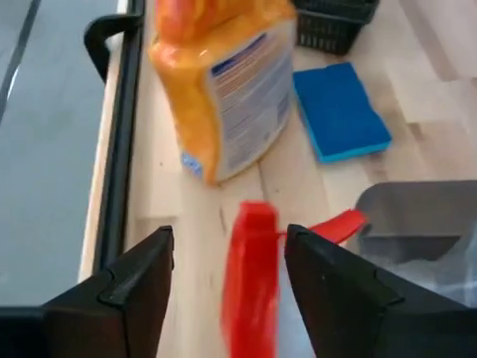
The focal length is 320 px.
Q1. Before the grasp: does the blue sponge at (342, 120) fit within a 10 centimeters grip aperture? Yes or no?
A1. yes

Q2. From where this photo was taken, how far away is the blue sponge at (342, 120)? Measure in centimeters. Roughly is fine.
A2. 30 centimeters

